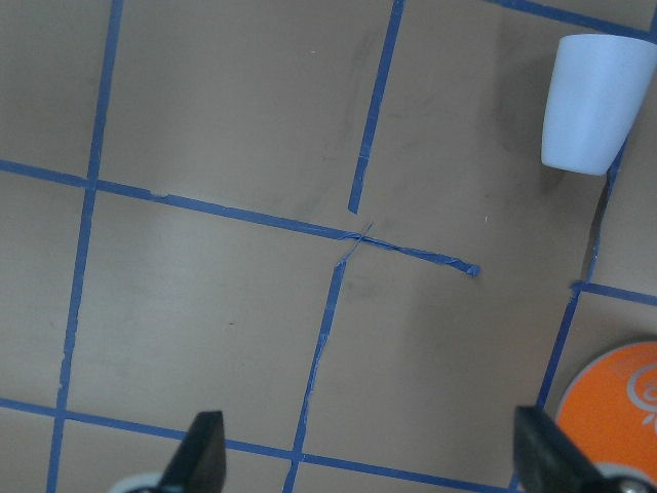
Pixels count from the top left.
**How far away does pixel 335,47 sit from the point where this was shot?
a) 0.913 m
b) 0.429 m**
b) 0.429 m

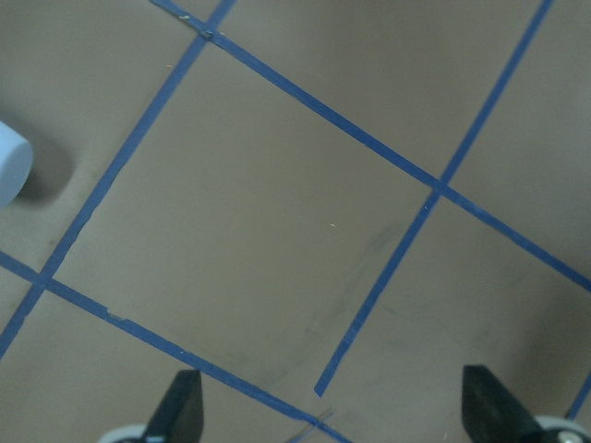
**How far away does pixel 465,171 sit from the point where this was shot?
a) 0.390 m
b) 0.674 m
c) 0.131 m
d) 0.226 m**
a) 0.390 m

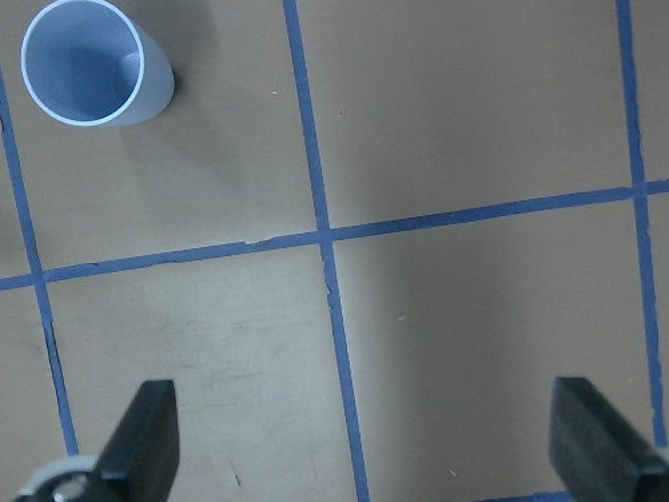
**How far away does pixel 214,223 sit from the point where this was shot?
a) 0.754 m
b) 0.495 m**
b) 0.495 m

